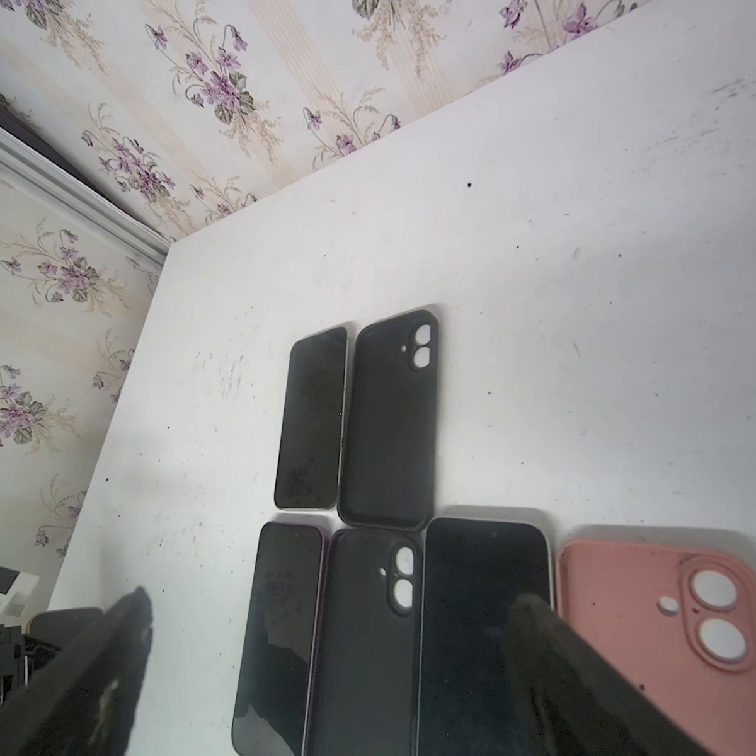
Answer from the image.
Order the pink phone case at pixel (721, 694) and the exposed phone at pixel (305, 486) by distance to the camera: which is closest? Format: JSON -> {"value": "pink phone case"}
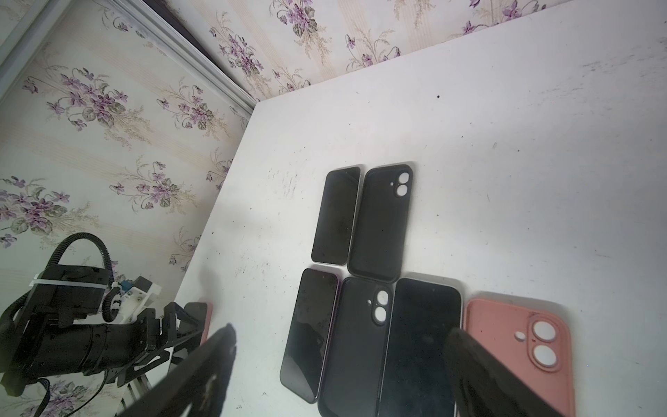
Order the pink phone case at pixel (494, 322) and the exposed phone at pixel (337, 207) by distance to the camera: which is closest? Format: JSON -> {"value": "pink phone case"}
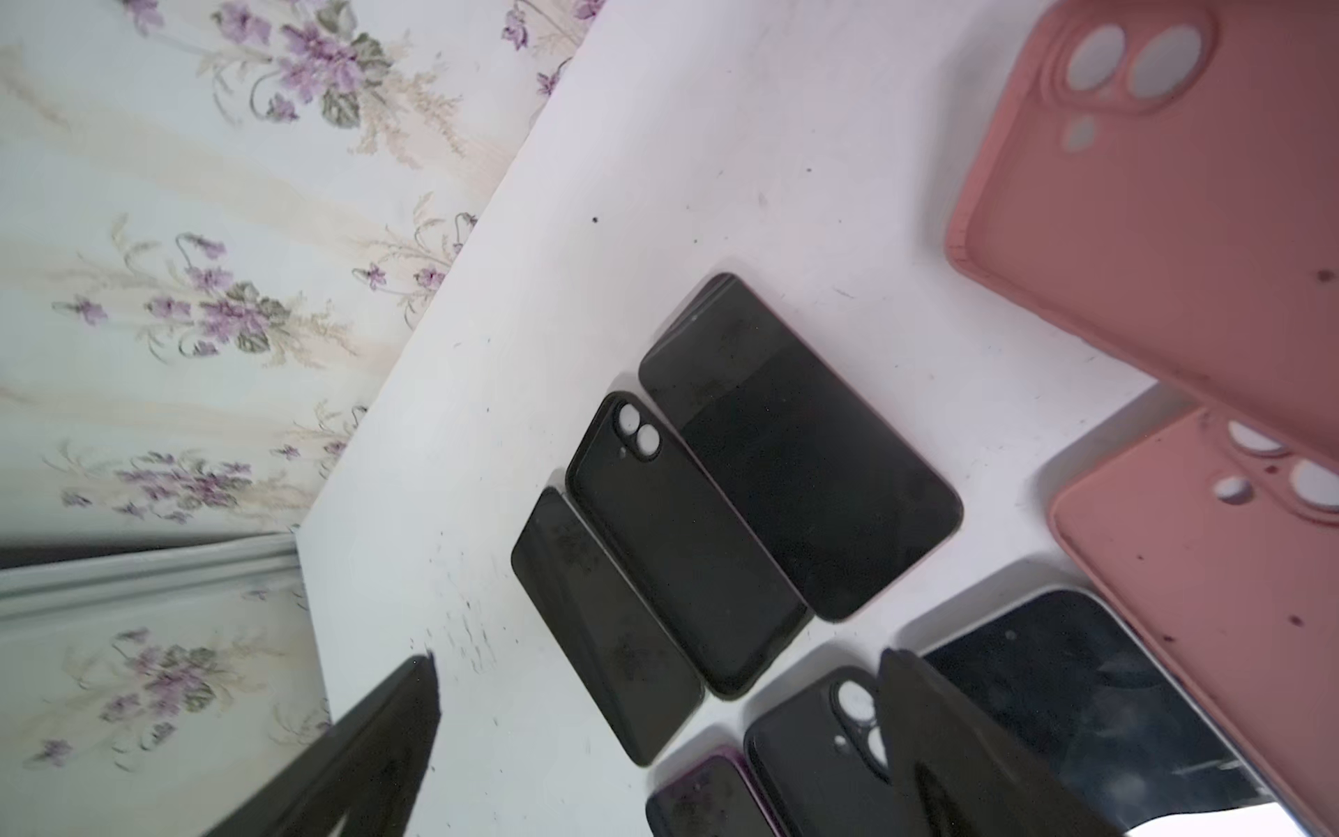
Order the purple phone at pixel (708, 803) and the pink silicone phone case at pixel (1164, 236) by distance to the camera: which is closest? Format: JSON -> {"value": "pink silicone phone case"}
